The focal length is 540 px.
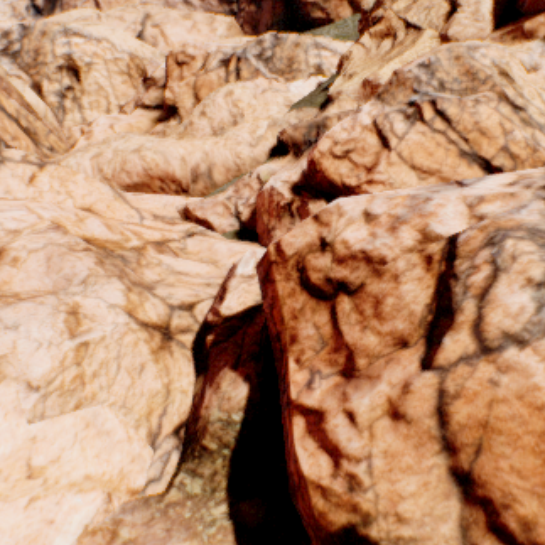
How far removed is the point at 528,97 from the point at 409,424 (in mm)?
10543

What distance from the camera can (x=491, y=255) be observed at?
21.0 ft

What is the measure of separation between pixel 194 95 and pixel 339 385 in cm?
3408

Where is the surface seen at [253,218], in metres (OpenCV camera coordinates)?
(-0.49, -1.63, 15.88)

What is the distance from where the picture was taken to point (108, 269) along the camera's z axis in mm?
11841

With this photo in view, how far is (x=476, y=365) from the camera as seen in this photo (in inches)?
234

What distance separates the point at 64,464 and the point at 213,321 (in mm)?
3582

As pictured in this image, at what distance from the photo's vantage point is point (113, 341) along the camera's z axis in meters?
10.4

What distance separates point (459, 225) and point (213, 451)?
552 cm

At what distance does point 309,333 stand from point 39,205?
28.3ft

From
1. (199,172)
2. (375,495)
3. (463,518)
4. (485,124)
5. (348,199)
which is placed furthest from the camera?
(199,172)

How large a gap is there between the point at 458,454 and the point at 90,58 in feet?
172

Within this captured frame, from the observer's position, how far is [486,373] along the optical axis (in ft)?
19.1

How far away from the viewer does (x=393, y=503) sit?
610 cm

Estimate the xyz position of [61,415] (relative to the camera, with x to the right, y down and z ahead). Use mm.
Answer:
(-3530, 2394, 9551)

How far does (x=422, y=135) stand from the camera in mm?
12395

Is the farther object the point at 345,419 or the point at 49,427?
the point at 49,427

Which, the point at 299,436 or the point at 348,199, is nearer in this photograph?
the point at 299,436

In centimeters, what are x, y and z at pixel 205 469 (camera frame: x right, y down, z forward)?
(-110, 329, 939)

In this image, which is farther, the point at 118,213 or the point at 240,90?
the point at 240,90

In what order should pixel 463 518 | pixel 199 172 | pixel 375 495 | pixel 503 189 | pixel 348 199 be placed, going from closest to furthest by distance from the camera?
pixel 463 518, pixel 375 495, pixel 503 189, pixel 348 199, pixel 199 172

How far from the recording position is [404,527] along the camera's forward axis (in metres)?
6.02

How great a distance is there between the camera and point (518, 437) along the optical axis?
5.51 m
